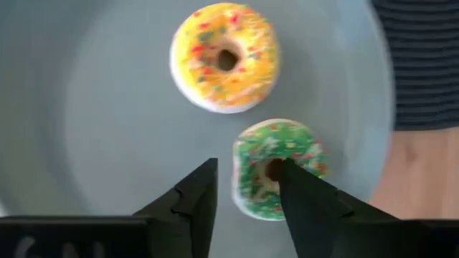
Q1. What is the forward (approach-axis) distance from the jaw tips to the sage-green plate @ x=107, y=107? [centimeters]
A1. Looks like 2.8 cm.

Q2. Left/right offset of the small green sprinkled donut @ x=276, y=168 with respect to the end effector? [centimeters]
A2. My estimate is 1.1 cm right.

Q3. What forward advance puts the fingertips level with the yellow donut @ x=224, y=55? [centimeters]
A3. 2.2 cm ahead.

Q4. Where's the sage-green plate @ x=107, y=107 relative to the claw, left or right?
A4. Pretty sure it's left.

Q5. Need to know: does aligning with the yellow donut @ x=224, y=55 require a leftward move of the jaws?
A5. Yep.

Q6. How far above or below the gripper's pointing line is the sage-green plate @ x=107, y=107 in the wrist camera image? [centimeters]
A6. Around 2.4 cm up, I think.

